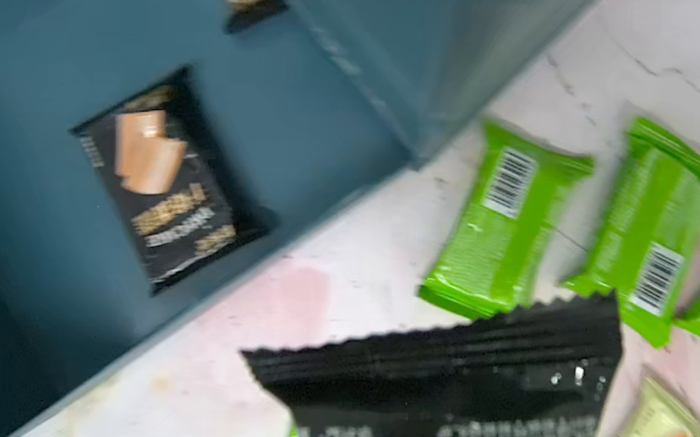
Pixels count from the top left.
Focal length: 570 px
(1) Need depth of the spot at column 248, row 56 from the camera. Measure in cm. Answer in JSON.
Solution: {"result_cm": 25.8}
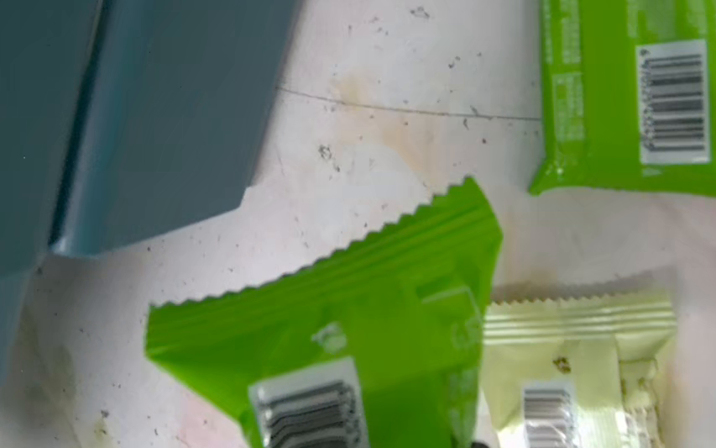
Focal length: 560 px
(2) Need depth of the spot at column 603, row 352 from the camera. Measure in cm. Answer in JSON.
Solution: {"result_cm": 15.3}
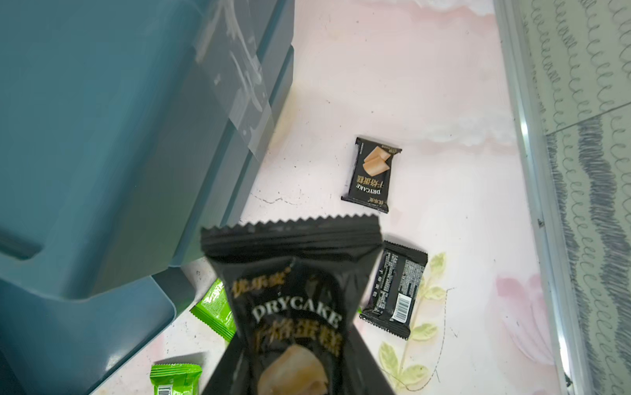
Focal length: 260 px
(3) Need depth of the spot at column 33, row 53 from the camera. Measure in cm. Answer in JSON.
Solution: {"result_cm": 7.9}
